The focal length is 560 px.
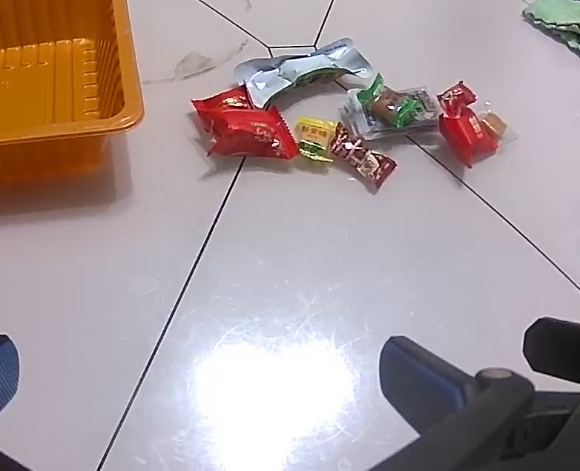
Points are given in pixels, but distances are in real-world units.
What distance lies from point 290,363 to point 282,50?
295mm

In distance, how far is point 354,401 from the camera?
1.043ft

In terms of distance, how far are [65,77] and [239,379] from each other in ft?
0.96

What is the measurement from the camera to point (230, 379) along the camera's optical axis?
1.027 ft

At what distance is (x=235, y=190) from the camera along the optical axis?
0.39m

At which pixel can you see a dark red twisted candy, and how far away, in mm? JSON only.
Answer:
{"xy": [362, 159], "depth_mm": 408}

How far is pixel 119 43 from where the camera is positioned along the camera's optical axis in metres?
0.36

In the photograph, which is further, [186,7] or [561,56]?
[561,56]

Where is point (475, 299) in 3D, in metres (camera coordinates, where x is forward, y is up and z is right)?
(0.372, -0.045, 0.131)

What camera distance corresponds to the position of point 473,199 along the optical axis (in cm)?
42.4

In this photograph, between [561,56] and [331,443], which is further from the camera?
[561,56]

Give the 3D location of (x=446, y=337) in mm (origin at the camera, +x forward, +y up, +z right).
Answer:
(352, -67, 104)

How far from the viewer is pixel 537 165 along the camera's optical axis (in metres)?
0.46

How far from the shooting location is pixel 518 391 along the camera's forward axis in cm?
8.9

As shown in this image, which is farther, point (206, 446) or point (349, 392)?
point (349, 392)

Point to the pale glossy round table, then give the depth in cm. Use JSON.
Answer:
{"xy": [288, 256], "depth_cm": 36.6}

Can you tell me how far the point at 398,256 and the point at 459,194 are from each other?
85 millimetres

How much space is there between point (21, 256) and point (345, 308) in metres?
0.21

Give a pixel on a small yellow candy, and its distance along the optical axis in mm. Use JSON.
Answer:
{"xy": [314, 137], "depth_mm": 412}

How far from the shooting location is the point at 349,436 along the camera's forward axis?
30.6 cm

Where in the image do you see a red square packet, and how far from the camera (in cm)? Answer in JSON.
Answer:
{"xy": [466, 129], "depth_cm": 42.2}
